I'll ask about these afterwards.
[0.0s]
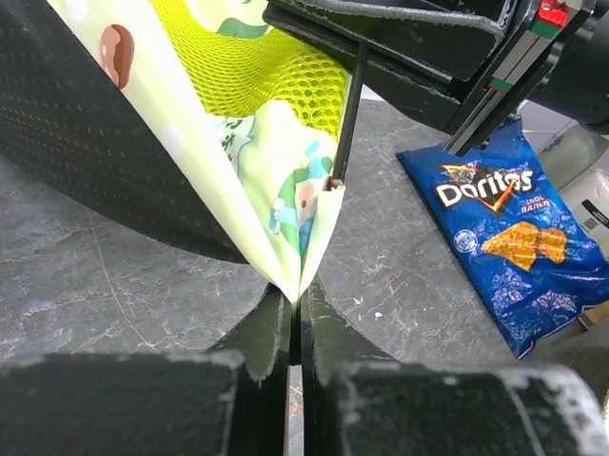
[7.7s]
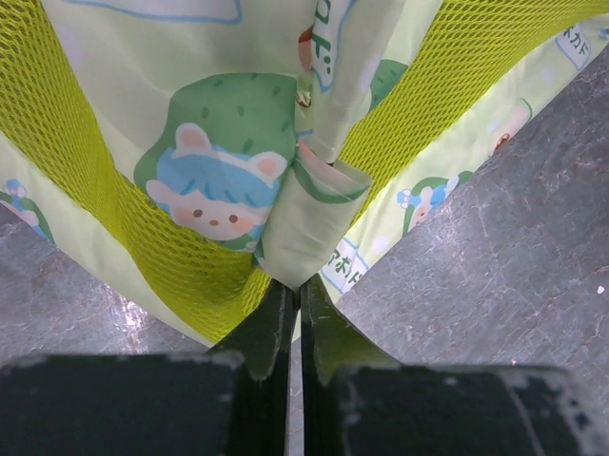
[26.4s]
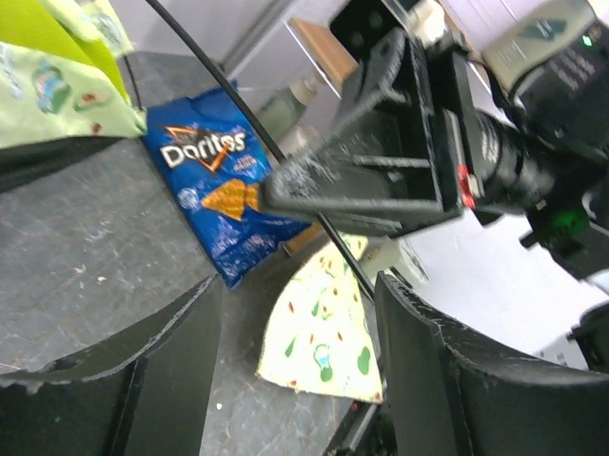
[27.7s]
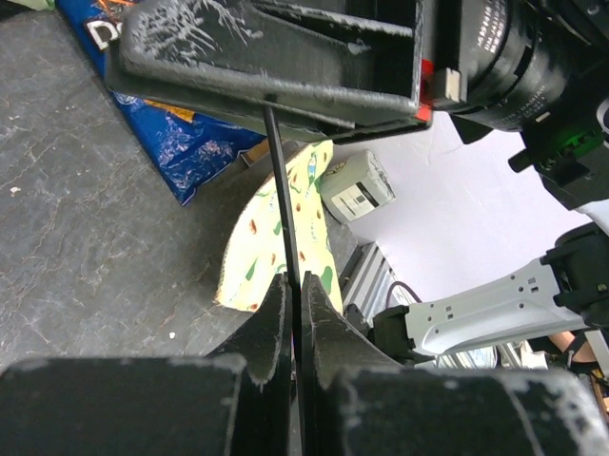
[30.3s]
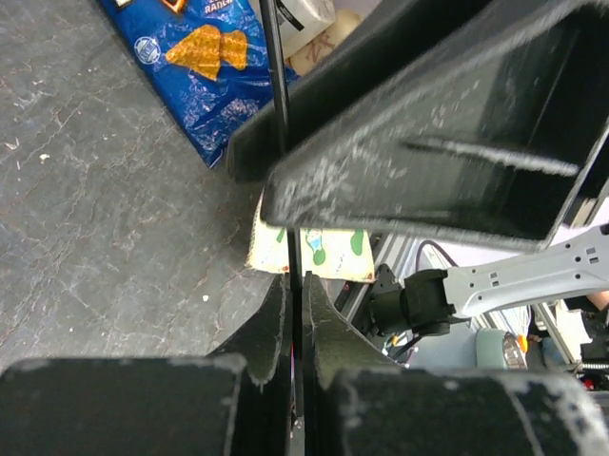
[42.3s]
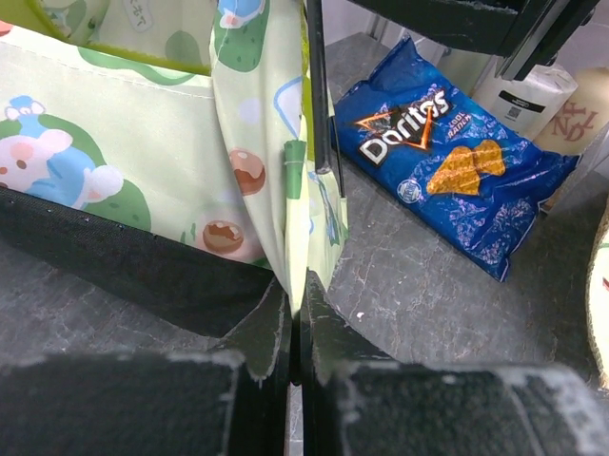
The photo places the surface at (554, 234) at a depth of 541 mm.
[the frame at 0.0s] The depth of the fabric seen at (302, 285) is 117 mm.
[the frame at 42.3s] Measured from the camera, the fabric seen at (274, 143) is 130 mm away.
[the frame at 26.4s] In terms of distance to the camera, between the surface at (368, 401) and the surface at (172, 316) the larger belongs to the surface at (368, 401).
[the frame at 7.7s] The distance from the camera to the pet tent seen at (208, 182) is 105 mm.
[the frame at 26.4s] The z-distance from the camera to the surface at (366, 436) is 632 mm.
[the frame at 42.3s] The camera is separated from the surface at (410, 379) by 33 mm.
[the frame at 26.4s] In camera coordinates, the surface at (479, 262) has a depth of 820 mm.
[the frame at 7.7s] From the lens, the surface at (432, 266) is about 282 mm away.
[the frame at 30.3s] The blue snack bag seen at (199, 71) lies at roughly 475 mm from the camera.
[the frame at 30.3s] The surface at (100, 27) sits 452 mm from the camera.
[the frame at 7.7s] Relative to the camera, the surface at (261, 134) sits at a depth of 98 mm.
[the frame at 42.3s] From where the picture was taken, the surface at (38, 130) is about 153 mm away.
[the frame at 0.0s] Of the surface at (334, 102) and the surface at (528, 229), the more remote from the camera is the surface at (528, 229).
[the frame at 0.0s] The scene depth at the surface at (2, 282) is 293 mm.
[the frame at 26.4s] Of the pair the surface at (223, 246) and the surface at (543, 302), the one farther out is the surface at (543, 302).
